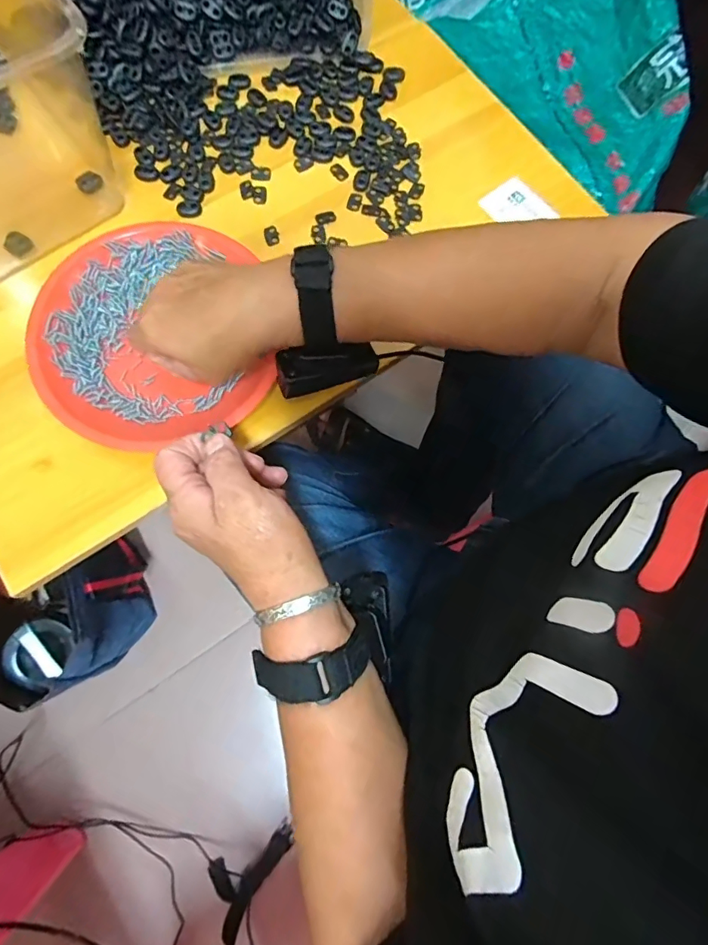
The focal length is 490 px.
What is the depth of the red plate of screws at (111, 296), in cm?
39.3
